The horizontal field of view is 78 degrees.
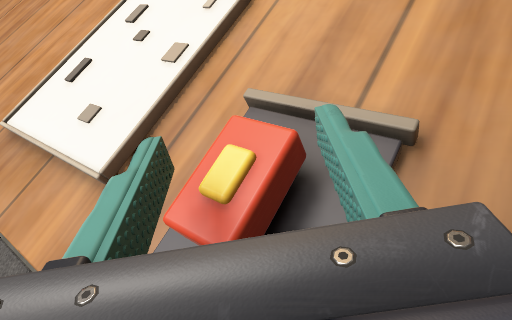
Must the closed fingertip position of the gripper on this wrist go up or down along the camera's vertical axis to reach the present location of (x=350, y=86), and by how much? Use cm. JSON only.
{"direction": "up", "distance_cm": 4.7}

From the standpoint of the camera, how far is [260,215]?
16.7 centimetres

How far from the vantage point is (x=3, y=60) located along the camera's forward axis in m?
0.551

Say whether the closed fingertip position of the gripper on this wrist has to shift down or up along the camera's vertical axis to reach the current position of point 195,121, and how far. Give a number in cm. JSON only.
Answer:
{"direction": "up", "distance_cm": 2.5}

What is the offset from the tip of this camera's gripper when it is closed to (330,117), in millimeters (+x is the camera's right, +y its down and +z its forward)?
(38, -8, -21)

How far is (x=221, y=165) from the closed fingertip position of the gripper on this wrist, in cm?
2.9

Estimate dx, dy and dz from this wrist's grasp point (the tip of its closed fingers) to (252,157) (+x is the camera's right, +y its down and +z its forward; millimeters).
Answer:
(5, 9, 21)

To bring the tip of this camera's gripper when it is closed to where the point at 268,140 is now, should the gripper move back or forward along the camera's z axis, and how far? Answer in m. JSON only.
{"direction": "forward", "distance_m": 0.027}

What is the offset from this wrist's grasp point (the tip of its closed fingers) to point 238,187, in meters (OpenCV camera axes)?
(-0.002, 0.025, 0.016)

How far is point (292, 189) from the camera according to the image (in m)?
0.203

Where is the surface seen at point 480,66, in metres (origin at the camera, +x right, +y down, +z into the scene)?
(0.153, -0.064, 0.216)

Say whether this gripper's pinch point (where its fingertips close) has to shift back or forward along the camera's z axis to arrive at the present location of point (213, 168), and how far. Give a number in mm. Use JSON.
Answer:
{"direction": "forward", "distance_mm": 24}

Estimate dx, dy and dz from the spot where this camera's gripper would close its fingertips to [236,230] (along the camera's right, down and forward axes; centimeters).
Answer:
(-0.2, 4.5, 0.4)

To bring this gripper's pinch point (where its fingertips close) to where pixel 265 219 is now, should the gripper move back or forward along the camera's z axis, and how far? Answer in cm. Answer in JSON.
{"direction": "forward", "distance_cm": 2.1}

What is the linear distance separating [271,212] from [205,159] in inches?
1.98

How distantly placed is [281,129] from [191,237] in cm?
7.7

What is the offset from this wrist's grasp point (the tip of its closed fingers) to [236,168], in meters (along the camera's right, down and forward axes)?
(-0.003, 0.015, 0.018)

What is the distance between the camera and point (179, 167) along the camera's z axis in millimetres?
263

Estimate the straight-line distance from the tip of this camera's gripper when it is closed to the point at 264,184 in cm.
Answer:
2.9

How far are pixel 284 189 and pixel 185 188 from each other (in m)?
0.057
